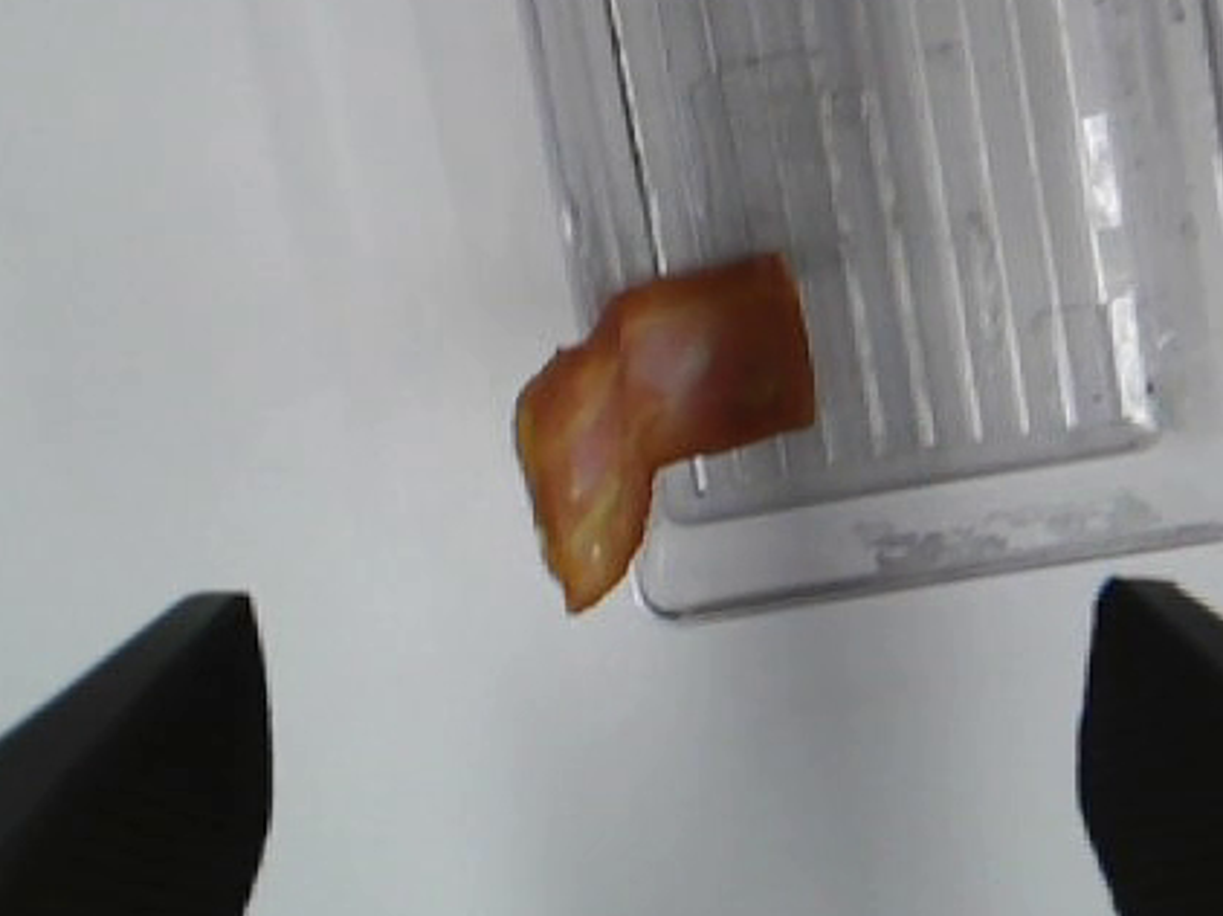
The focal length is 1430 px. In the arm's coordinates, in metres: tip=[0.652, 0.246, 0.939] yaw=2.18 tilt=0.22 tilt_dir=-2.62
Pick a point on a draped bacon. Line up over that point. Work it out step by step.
Draped bacon: at (662, 392)
Going straight down, the gripper lands at: (634, 329)
Gap right in the image ≈ 0.007 m
Gap up in the image ≈ -0.017 m
Image right, in the arm's axes = (cos(yaw), sin(yaw)) = (cos(2.18), sin(2.18)) = (-0.572, 0.820)
Image up, in the arm's axes = (-sin(yaw), cos(yaw)) = (-0.820, -0.572)
Move = gap right × image right + gap up × image up = 0.007 × (-0.572, 0.820) + (-0.017) × (-0.820, -0.572) = (0.010, 0.015) m
New position = tip + move = (0.652, 0.246) + (0.010, 0.015) = (0.662, 0.261) m
Distance to move = √(0.010² + 0.015²) = 0.018 m
Lined up already (within 0.02 m)? 0.018 < 0.02, so yes
